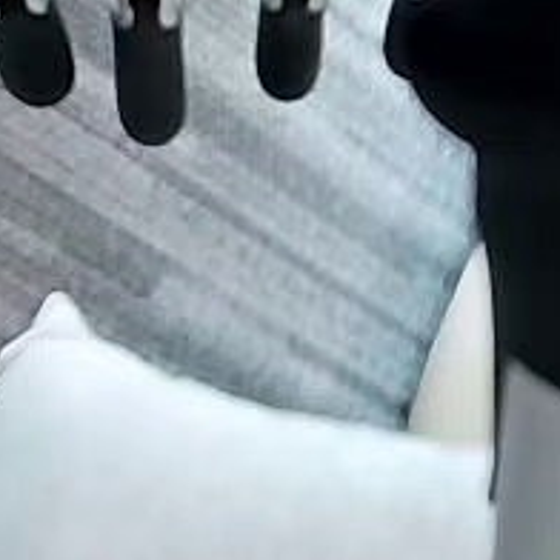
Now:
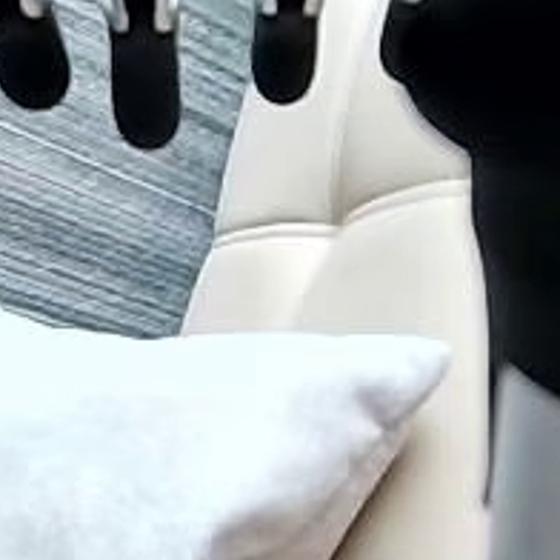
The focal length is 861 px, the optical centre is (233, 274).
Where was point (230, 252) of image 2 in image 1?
hidden
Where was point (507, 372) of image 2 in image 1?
on the gripper
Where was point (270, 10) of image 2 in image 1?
on the gripper
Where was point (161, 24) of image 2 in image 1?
on the gripper
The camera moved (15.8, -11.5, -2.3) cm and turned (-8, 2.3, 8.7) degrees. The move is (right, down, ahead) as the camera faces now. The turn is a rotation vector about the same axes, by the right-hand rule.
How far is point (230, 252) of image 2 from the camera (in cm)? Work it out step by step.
Match in image 1: hidden, so can't triangulate
Estimated depth ≈ 58.2 cm
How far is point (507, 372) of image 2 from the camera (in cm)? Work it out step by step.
Match in image 1: it moves with the camera, so can't triangulate
Estimated depth ≈ 7.2 cm
